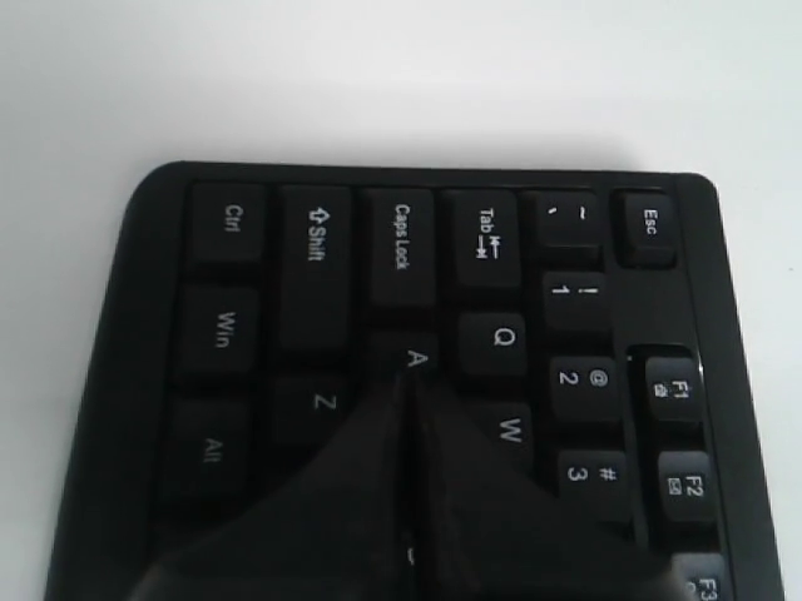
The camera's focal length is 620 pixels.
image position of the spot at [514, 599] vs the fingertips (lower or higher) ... lower
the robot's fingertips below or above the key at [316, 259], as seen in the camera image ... below
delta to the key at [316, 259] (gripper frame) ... left: 0.8in, up: 1.2in, forward: 1.1in
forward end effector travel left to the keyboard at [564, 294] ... 1.0in
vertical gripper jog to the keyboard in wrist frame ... up: 0.9in
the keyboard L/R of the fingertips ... right
